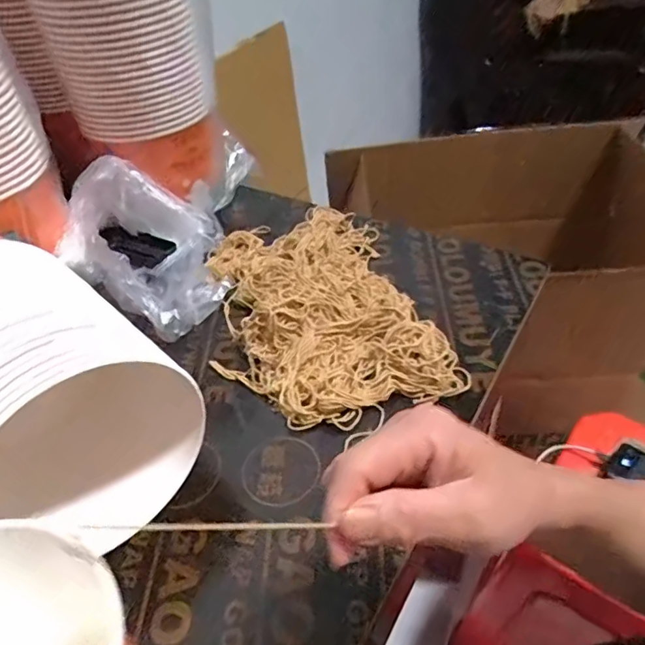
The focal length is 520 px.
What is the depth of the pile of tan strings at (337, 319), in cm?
55.3
